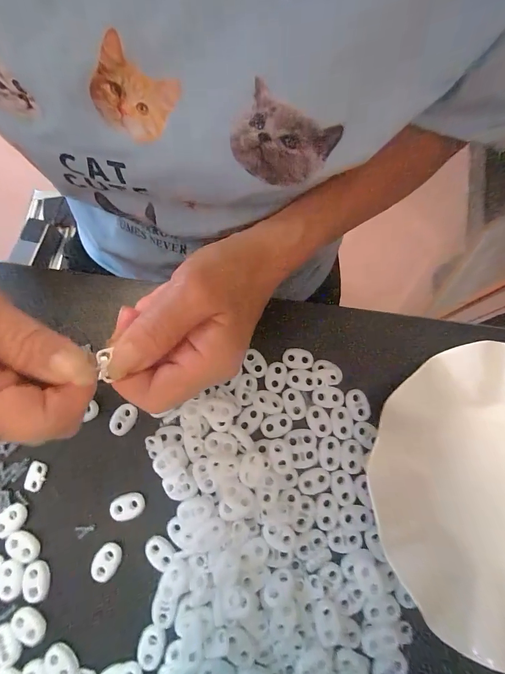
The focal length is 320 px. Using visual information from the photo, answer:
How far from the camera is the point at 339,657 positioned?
0.195m

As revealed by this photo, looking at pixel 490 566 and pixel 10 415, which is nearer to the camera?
pixel 10 415

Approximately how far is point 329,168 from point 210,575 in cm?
26.3

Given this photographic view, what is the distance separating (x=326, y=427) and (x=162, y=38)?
0.239m

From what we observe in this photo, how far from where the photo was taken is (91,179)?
0.730 feet

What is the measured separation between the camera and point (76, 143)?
0.194 metres

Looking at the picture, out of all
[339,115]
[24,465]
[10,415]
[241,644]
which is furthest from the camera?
[24,465]

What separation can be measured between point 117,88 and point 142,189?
0.062m

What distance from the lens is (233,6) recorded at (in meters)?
0.141

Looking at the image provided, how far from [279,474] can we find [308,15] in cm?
24.4

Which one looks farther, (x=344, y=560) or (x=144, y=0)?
(x=344, y=560)

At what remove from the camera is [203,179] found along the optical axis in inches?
8.30

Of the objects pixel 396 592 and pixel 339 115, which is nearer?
pixel 339 115

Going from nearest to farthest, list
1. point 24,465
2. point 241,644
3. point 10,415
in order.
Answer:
point 10,415, point 241,644, point 24,465

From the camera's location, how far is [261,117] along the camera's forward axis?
16.9 centimetres

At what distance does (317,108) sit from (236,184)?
0.065 m

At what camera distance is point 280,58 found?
151mm

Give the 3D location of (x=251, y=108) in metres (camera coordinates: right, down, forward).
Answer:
(-0.001, -0.119, 0.167)

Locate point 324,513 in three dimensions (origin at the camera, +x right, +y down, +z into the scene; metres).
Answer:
(0.049, 0.119, 0.215)

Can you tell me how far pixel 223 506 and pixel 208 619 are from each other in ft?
0.210

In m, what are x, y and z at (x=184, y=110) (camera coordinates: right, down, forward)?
(-0.037, -0.123, 0.174)

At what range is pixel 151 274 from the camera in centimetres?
35.2

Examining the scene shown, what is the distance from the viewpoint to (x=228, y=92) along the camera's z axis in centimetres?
16.4
